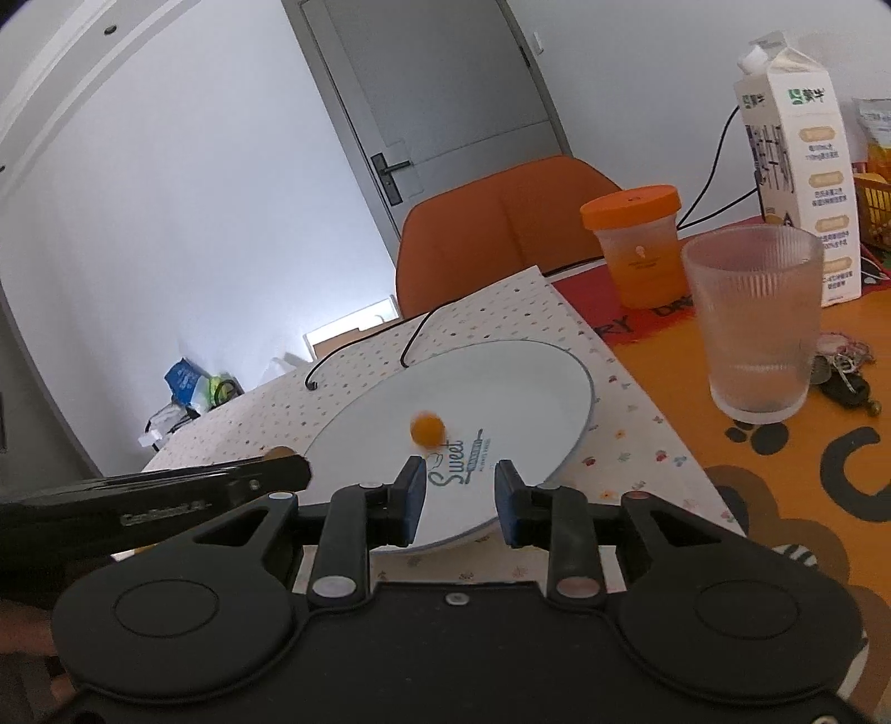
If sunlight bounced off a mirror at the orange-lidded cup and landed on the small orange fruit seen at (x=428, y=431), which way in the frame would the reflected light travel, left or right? Left
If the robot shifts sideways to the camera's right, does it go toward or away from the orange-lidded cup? Toward
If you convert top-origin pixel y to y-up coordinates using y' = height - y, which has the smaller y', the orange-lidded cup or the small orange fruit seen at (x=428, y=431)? The small orange fruit
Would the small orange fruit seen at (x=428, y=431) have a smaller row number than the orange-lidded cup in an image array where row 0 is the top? No
